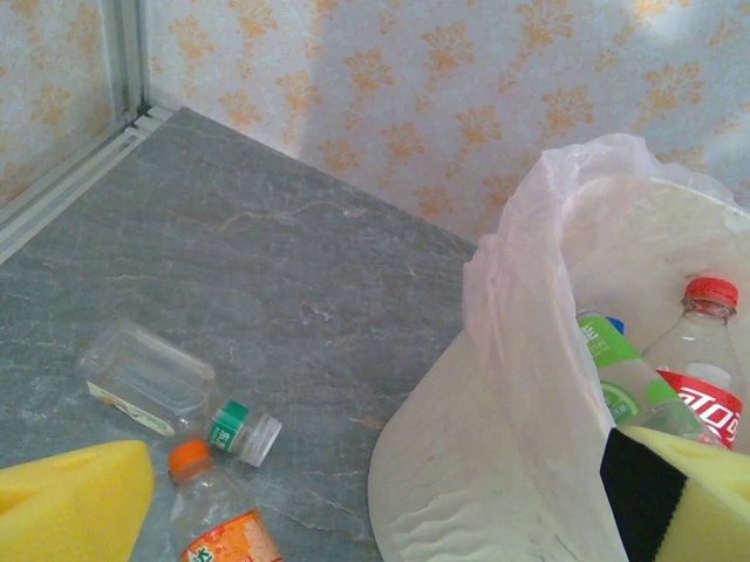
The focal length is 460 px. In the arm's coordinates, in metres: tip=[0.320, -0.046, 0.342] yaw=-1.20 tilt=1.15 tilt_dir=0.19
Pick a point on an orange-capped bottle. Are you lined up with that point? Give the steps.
Orange-capped bottle: at (215, 529)
Spot straight below the gripper: below the picture
Gap right in the picture ≈ -0.012 m
Gap up in the picture ≈ 0.028 m
Picture right, in the arm's axes = (cos(yaw), sin(yaw)) = (cos(-1.20), sin(-1.20)) = (0.362, -0.932)
Picture up, in the arm's axes = (-sin(yaw), cos(yaw)) = (0.932, 0.362)
Move = gap right * picture right + gap up * picture up = -0.012 * (0.362, -0.932) + 0.028 * (0.932, 0.362) = (0.022, 0.021) m
Goal = tip + move = (0.320, -0.046) + (0.022, 0.021) = (0.342, -0.025) m
Length of the move = sqrt(0.022^2 + 0.021^2) = 0.030 m
Lined up (within 0.02 m)? 0.030 >= 0.02, so no
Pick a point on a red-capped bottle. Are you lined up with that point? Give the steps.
Red-capped bottle: at (694, 356)
Spot straight below the gripper: below the picture
Gap right in the picture ≈ 0.254 m
Gap up in the picture ≈ 0.115 m
Picture right, in the arm's axes = (cos(yaw), sin(yaw)) = (cos(-1.20), sin(-1.20)) = (0.362, -0.932)
Picture up, in the arm's axes = (-sin(yaw), cos(yaw)) = (0.932, 0.362)
Move = gap right * picture right + gap up * picture up = 0.254 * (0.362, -0.932) + 0.115 * (0.932, 0.362) = (0.199, -0.195) m
Goal = tip + move = (0.320, -0.046) + (0.199, -0.195) = (0.519, -0.241) m
Length of the move = sqrt(0.199^2 + (-0.195)^2) = 0.279 m
Lined up (within 0.02 m)? 0.279 >= 0.02, so no
